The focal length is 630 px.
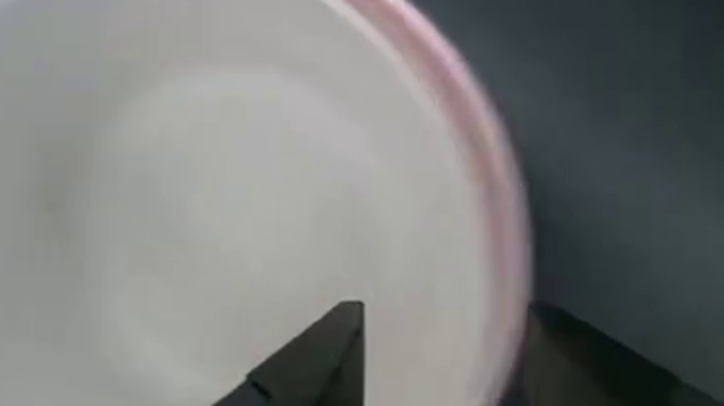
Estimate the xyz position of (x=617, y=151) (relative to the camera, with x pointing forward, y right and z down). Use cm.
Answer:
(21.3, 8.7, -1.8)

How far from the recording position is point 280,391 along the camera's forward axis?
7.1 centimetres

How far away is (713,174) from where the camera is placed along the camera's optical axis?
0.685 ft

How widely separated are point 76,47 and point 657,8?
0.611ft

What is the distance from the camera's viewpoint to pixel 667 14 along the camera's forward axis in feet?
0.691

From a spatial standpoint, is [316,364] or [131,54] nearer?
[316,364]

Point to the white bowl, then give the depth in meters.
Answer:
(143,203), 0.209 meters

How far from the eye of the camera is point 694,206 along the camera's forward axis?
8.25 inches

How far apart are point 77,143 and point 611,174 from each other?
0.577 ft

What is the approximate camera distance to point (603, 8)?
0.700ft

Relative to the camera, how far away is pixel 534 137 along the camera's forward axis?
0.216 m

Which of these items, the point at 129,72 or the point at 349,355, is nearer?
the point at 349,355

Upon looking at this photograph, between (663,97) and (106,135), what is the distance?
0.607ft

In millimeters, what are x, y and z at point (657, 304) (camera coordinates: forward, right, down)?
(211, 102, 35)

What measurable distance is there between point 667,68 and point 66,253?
20.9 centimetres

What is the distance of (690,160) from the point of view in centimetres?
21.0

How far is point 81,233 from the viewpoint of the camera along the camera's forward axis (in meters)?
0.206
